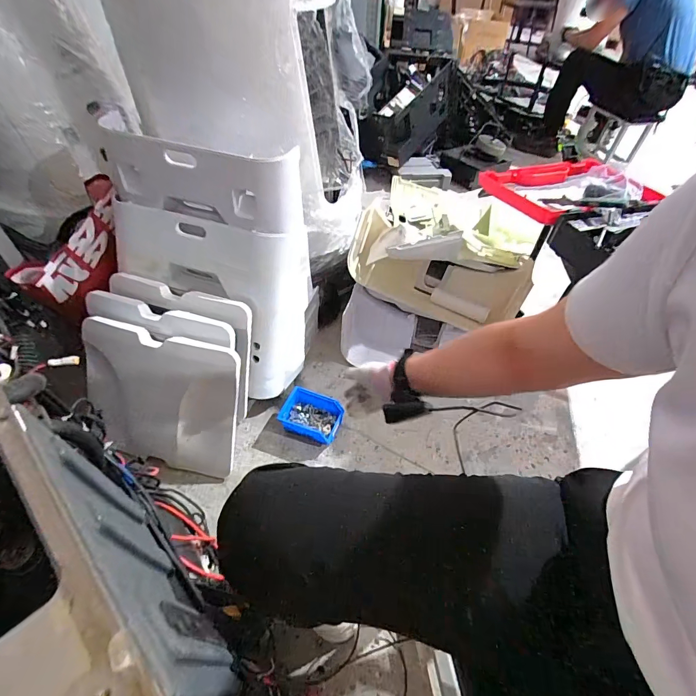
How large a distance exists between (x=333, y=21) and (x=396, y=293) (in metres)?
0.66

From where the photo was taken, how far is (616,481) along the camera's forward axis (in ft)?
1.27

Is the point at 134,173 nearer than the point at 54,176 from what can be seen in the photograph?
Yes

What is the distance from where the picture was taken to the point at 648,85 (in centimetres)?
179.5

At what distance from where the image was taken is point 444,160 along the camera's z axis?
6.367 ft

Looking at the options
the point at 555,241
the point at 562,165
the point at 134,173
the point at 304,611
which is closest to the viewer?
the point at 304,611

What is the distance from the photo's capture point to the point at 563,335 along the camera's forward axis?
1.226ft

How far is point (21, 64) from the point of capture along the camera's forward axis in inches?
35.44

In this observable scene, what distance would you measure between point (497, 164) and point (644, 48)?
0.75m

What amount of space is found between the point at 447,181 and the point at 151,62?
4.618 feet

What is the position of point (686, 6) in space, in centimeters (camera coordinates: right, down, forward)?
(153.7, -154.2, 165.5)

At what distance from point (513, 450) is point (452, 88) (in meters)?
1.83

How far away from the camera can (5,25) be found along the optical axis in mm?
873

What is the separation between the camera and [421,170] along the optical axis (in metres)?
1.86

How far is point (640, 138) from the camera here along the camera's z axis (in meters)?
2.02

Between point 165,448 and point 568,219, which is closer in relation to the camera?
point 568,219

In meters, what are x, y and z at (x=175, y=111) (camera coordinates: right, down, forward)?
(-0.393, -0.541, 0.912)

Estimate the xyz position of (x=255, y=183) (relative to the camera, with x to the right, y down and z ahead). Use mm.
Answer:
(-182, -326, 776)

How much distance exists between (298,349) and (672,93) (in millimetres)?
2333

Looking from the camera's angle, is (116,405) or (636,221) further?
(116,405)

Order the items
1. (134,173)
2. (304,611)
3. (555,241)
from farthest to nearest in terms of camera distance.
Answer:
(134,173) > (555,241) > (304,611)

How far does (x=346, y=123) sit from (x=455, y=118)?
1.06 m

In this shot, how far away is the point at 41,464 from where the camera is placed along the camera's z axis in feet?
0.92
